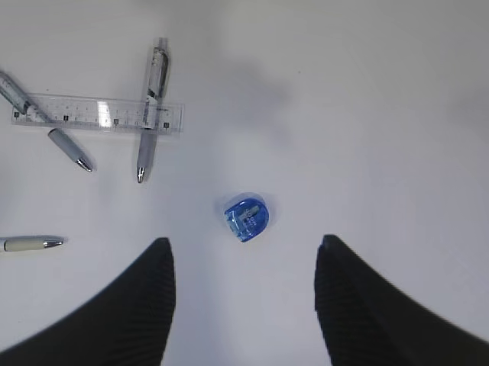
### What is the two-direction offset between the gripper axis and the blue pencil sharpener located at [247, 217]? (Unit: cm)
You'd move 0.8 cm right and 12.0 cm down.

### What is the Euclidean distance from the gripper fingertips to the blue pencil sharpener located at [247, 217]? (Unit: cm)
24.2 cm, roughly.

